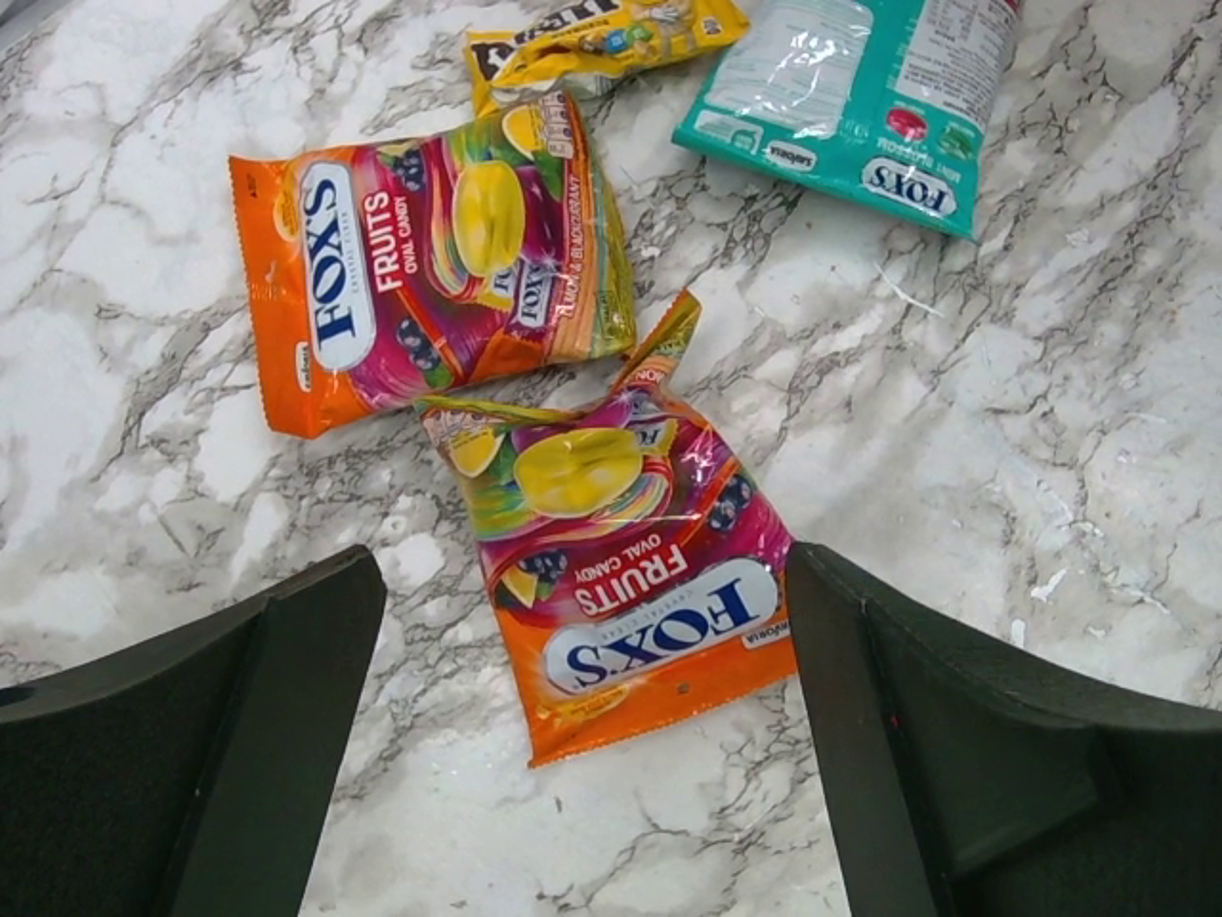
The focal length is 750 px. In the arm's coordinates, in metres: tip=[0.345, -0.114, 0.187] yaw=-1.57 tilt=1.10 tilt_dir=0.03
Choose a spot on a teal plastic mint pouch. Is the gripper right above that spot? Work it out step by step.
Teal plastic mint pouch: at (860, 100)
Going straight down, the gripper lands at: (616, 596)
Gap right in the image ≈ 0.104 m
Gap up in the image ≈ 0.206 m
Image right, in the arm's axes = (cos(yaw), sin(yaw)) = (cos(-1.57), sin(-1.57)) = (0.001, -1.000)
Image up, in the arm's axes = (-sin(yaw), cos(yaw)) = (1.000, 0.001)
Move = gap right × image right + gap up × image up = 0.104 × (0.001, -1.000) + 0.206 × (1.000, 0.001) = (0.206, -0.104) m
New position = tip + move = (0.345, -0.114) + (0.206, -0.104) = (0.551, -0.218) m
Length of the move = √(0.206² + (-0.104)²) = 0.231 m
Lined up (within 0.02 m)? 0.231 ≥ 0.02, so no
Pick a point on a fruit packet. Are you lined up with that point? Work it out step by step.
Fruit packet: at (634, 549)
Going straight down, the gripper lands at: (616, 596)
Gap right in the image ≈ 0.007 m
Gap up in the image ≈ 0.016 m
Image right, in the arm's axes = (cos(yaw), sin(yaw)) = (cos(-1.57), sin(-1.57)) = (0.001, -1.000)
Image up, in the arm's axes = (-sin(yaw), cos(yaw)) = (1.000, 0.001)
Move = gap right × image right + gap up × image up = 0.007 × (0.001, -1.000) + 0.016 × (1.000, 0.001) = (0.016, -0.007) m
New position = tip + move = (0.345, -0.114) + (0.016, -0.007) = (0.361, -0.121) m
Length of the move = √(0.016² + (-0.007)²) = 0.017 m
Lined up (within 0.02 m)? 0.017 < 0.02, so yes
